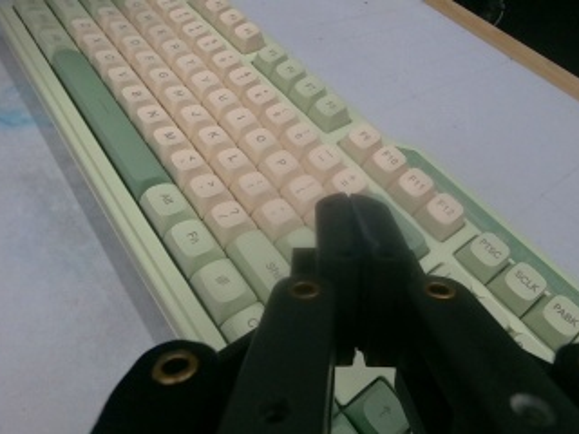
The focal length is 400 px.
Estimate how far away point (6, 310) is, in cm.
15.7
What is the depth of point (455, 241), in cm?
18.4
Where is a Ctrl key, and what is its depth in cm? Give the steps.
Pixel: (554, 319)
Endpoints: (539, 336), (572, 303)
Apparent span = √((572 - 539)² + (336 - 303)²) = 47 px
True span ≈ 1.9 cm
Distance = focal length · true span / apparent span = 400 · 1.9 / 47 = 16.2 cm
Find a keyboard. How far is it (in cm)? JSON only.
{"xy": [214, 138], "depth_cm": 19.7}
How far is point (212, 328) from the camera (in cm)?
14.5
